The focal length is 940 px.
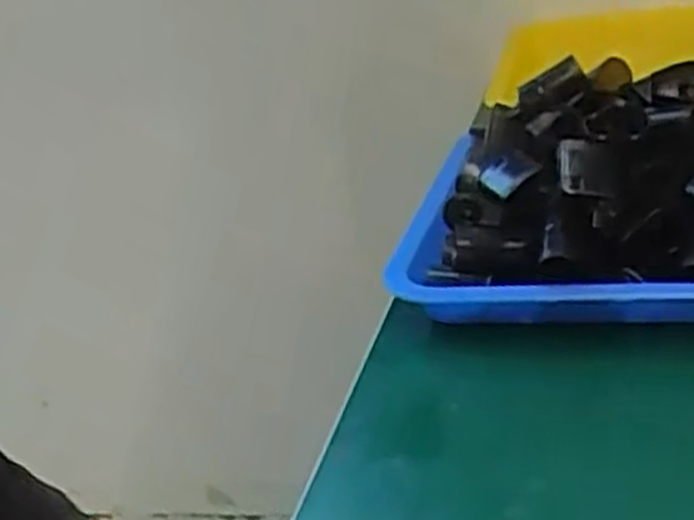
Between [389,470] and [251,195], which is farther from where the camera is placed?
[251,195]

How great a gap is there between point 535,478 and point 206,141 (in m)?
0.853

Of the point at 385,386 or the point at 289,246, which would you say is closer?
the point at 385,386

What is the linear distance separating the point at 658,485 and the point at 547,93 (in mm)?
297

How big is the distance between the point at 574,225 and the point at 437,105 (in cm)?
81.7

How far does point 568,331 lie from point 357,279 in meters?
0.721

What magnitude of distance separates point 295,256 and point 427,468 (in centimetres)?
84.7

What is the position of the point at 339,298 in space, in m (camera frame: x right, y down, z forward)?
(-0.009, 0.050, 1.239)

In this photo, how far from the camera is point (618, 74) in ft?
2.011

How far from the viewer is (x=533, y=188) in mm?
548

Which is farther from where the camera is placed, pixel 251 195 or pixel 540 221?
pixel 251 195

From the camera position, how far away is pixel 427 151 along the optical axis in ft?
4.238

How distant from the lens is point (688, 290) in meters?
0.457

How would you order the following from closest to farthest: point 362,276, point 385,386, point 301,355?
point 385,386
point 362,276
point 301,355

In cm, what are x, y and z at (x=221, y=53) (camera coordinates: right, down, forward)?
(-14.1, -23.6, 110.9)

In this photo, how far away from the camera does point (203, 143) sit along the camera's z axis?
3.910 feet

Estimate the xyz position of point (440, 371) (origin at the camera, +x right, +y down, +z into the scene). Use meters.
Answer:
(0.049, 0.058, 0.487)

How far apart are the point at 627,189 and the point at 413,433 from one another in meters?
0.190

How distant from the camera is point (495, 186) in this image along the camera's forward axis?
57.9cm

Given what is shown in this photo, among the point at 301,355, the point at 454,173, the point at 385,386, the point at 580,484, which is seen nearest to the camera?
the point at 580,484

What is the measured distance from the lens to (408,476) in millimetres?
422

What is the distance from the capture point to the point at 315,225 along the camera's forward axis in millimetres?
1230

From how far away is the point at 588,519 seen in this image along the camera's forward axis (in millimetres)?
382
